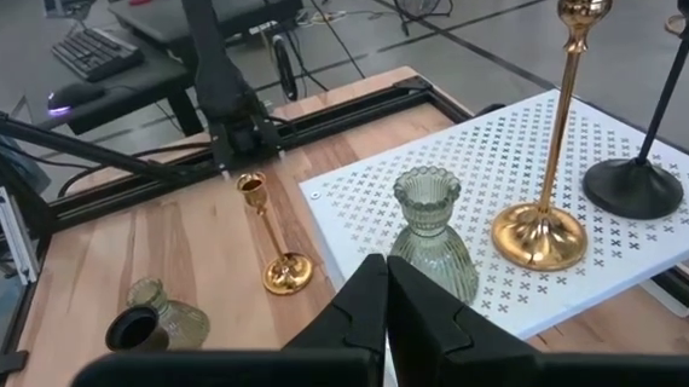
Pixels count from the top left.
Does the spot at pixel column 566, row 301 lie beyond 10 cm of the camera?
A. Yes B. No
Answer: A.
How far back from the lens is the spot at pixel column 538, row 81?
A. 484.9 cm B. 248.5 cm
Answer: B.
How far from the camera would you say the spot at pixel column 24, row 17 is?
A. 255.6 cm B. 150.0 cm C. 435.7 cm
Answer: C.
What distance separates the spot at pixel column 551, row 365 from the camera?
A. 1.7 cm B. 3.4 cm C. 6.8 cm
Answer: B.
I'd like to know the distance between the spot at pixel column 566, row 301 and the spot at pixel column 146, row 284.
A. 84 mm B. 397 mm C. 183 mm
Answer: B.
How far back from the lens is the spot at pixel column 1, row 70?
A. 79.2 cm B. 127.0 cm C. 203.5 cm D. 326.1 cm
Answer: D.
